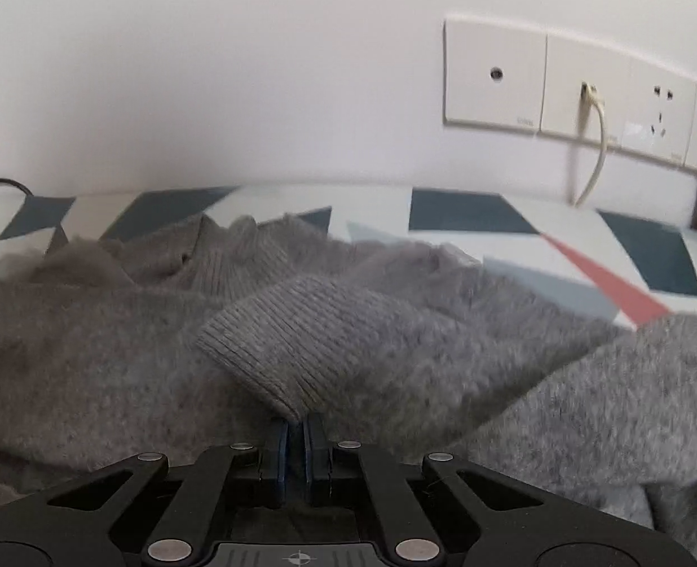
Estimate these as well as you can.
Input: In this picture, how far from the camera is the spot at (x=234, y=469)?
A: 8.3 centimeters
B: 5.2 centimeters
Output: A
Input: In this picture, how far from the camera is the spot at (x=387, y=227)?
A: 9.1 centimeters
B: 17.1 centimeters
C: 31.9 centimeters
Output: C
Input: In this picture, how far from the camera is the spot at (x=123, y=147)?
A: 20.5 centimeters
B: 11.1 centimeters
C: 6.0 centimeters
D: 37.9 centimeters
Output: D
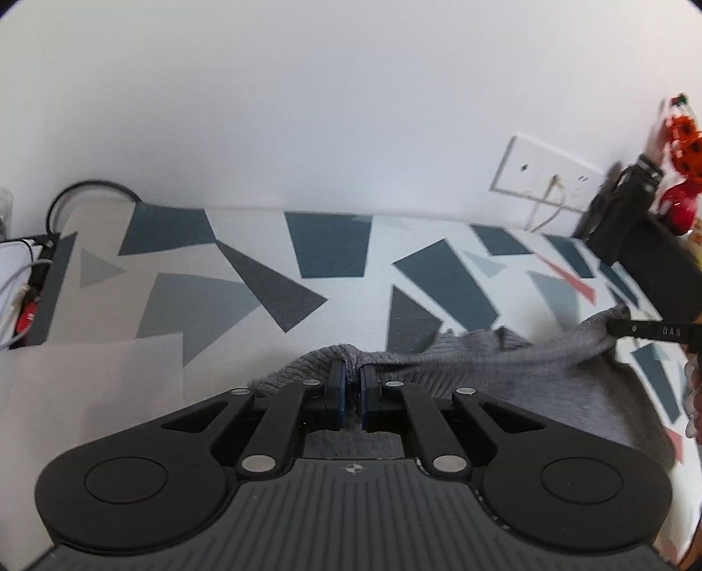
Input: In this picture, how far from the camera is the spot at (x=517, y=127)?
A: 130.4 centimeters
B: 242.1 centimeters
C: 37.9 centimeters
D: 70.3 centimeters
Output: C
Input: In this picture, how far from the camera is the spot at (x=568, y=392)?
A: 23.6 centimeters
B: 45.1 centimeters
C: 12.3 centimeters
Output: A
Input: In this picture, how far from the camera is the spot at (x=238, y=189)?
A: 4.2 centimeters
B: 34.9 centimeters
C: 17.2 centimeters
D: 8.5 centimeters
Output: B
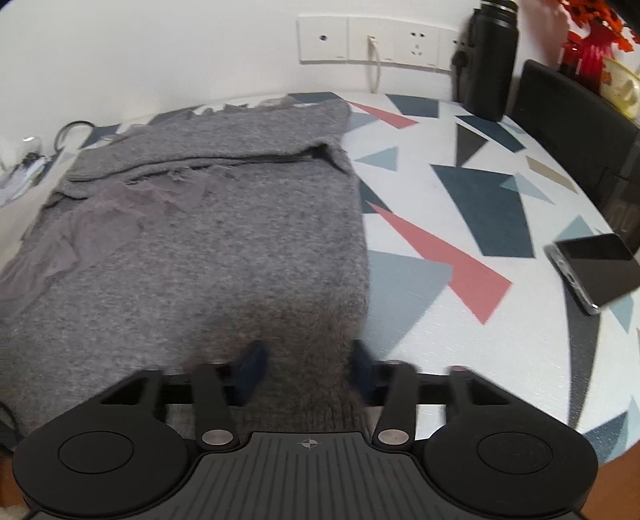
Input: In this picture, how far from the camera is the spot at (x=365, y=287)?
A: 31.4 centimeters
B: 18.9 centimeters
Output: B
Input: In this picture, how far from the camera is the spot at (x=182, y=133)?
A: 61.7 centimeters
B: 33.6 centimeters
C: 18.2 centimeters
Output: B
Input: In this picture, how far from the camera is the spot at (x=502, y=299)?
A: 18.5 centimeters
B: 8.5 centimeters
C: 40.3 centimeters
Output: A
